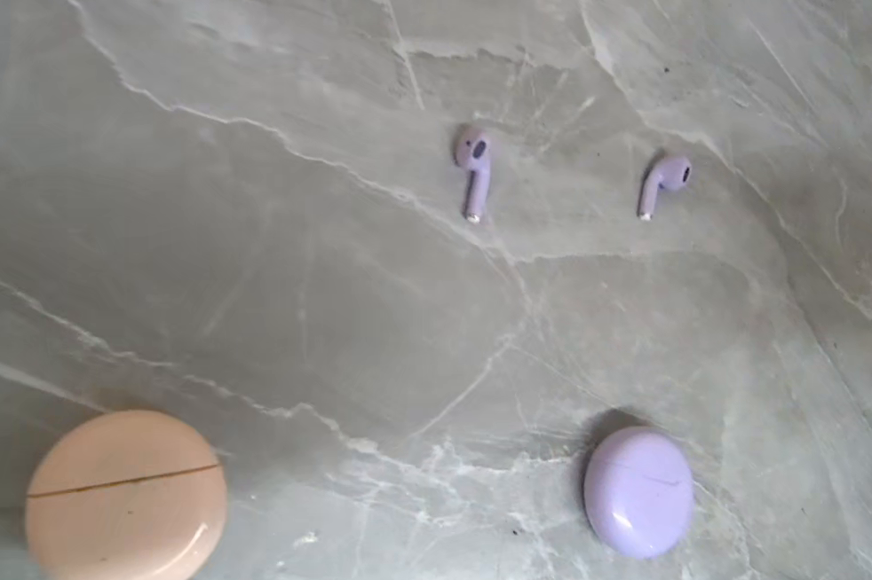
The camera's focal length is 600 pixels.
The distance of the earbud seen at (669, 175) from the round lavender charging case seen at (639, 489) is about 13 cm.
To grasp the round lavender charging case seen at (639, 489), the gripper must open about 5 cm.
